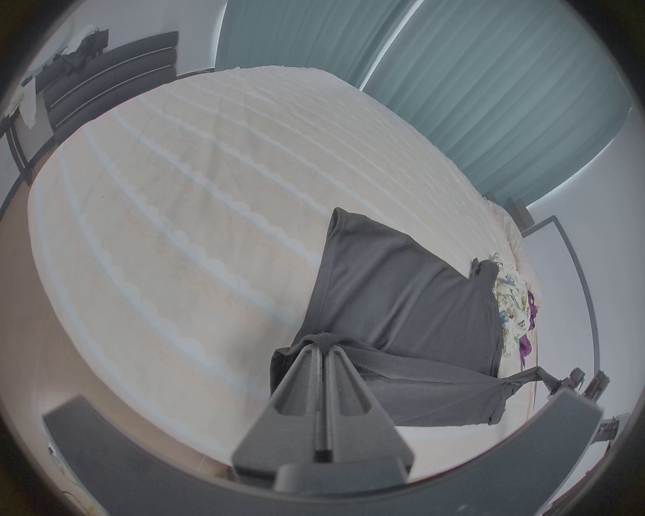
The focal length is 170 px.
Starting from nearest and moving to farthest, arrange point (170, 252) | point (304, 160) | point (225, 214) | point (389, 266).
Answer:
point (170, 252), point (225, 214), point (389, 266), point (304, 160)

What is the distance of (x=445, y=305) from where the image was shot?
11.02 inches

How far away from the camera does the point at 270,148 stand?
266 millimetres

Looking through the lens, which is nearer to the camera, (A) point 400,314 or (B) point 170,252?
(B) point 170,252

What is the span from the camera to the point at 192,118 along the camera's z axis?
0.752ft

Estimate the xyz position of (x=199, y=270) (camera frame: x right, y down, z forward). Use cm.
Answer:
(-12.5, 1.3, 15.6)

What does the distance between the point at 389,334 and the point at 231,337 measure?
0.608 feet

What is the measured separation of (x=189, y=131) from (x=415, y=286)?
46.7 centimetres

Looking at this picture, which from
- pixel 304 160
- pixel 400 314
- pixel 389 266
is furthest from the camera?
pixel 304 160

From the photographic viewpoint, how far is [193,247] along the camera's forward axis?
0.532 ft

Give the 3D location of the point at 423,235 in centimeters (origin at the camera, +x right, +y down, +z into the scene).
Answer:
(21.7, -4.7, 33.8)

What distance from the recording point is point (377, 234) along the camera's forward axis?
26.5cm

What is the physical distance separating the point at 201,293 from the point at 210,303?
0.014 m

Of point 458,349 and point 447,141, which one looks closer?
point 458,349

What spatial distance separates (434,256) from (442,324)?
13.5cm

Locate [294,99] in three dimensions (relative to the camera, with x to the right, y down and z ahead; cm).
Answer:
(-7.9, -45.7, 39.4)

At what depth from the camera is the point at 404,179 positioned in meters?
0.412

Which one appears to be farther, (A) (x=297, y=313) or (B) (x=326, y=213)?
(B) (x=326, y=213)

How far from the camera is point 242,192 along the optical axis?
0.212 meters

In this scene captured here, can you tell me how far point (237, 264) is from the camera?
0.574ft

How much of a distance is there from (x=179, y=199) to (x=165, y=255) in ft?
0.246

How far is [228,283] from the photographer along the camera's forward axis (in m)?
0.164

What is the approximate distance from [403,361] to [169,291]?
0.278m
